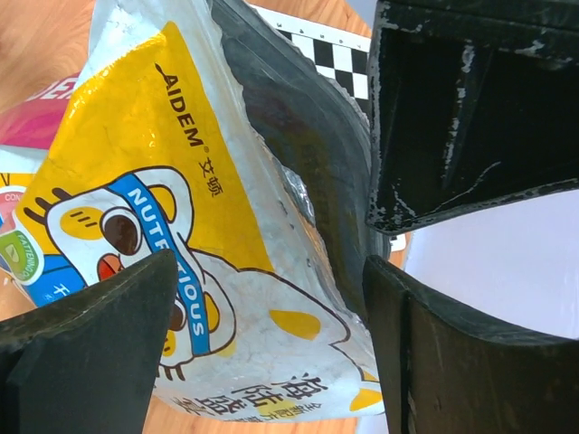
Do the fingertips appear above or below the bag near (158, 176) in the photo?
below
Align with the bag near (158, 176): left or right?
left
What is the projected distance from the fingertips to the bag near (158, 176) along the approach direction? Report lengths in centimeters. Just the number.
4.1
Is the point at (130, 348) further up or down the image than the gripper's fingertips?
down
